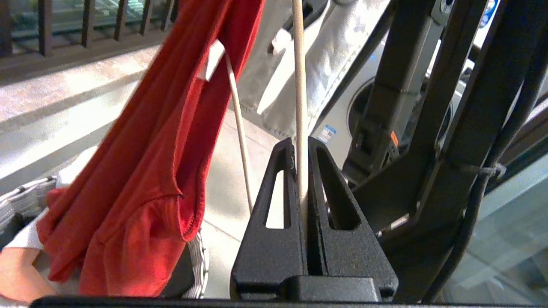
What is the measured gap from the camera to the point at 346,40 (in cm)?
64.9

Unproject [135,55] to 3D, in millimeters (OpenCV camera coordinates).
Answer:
(-530, -393, 1035)

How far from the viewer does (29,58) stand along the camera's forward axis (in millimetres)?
693

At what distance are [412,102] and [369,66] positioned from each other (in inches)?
39.25

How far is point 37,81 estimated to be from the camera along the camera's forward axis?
0.719 m

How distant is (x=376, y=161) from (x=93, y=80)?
2.764 feet

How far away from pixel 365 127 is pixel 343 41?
26.5cm

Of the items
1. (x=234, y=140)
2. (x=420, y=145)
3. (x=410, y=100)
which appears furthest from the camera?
(x=234, y=140)

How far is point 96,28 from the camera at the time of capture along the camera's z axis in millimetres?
916

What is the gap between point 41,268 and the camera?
0.407m

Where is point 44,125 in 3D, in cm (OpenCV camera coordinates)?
(-63.1, -9.1, 74.4)

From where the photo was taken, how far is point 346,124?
1533 mm

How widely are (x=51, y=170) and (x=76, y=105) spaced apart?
23.6cm

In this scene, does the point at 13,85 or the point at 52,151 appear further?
the point at 52,151

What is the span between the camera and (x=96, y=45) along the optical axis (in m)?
0.875

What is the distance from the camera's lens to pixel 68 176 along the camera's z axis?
500mm

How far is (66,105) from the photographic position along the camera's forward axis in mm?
748

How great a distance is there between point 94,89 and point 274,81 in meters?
0.537

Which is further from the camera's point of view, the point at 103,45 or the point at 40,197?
the point at 103,45

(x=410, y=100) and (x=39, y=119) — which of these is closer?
(x=410, y=100)

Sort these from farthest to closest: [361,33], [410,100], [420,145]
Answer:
[361,33] > [410,100] > [420,145]

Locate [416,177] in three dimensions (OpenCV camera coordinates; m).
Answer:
(0.106, 0.014, 0.204)

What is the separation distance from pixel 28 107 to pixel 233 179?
718 millimetres
